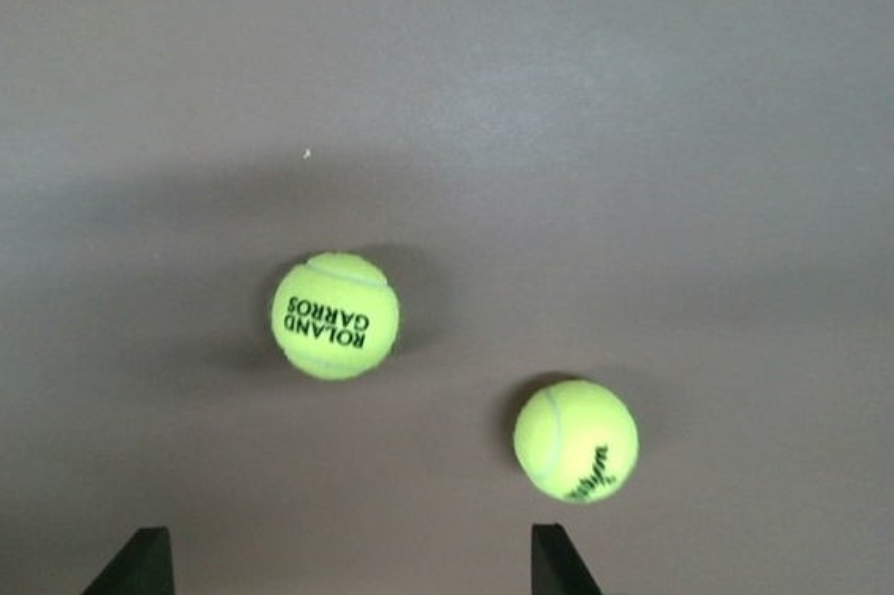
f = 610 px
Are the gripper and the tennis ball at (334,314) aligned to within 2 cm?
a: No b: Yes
a
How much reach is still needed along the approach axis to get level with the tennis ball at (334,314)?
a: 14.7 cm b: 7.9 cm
a
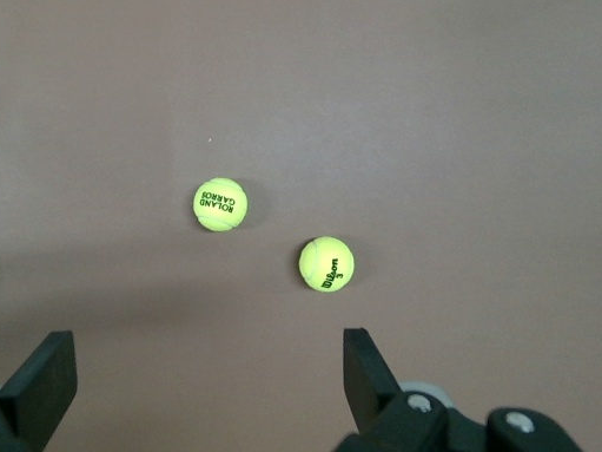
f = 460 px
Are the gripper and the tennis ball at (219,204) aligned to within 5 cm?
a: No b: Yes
b
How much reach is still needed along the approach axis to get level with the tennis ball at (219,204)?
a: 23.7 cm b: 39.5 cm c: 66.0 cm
b
